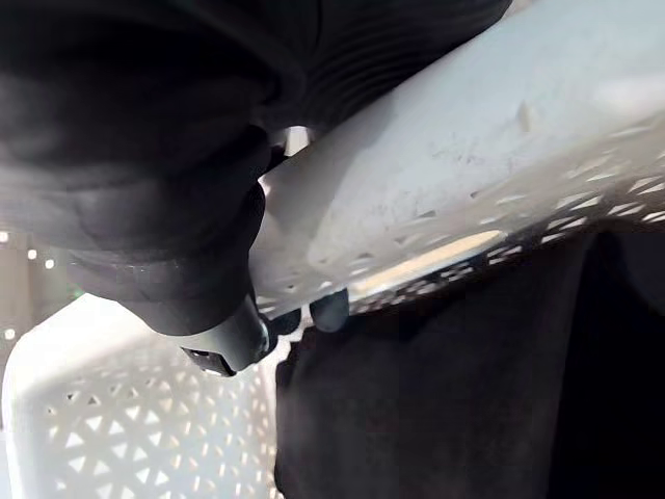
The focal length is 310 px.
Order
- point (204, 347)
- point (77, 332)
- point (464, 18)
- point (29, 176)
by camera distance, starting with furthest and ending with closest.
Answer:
point (77, 332), point (204, 347), point (464, 18), point (29, 176)

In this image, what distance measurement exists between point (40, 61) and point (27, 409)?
16.6 centimetres

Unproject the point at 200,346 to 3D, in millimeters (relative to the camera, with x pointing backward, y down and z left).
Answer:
(-81, 22, 32)

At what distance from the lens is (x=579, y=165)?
0.073 meters

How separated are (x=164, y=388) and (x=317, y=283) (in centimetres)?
13.8

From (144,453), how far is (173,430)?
0.69 inches

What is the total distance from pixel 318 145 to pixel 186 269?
0.156 feet

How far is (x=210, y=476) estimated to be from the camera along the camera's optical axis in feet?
0.638

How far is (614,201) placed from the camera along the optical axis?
107mm

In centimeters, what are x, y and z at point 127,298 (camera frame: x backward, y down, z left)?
(-6.6, 0.8, 4.1)

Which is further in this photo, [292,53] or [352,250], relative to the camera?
[352,250]

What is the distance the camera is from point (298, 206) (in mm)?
85

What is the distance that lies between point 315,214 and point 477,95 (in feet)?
0.150

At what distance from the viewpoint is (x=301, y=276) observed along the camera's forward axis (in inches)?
3.72

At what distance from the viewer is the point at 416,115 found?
0.072m

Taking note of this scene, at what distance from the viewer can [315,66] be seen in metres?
0.064

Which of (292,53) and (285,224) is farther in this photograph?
(285,224)

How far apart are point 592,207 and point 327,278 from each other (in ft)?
0.318

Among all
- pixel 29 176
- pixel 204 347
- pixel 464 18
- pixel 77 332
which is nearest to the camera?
pixel 29 176

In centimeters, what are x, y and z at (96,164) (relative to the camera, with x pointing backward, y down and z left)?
(-4.1, -1.3, 3.0)

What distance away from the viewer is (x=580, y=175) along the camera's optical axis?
3.13 inches

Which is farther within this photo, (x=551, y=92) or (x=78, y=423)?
(x=78, y=423)

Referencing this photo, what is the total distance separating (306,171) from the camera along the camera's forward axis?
3.33 inches
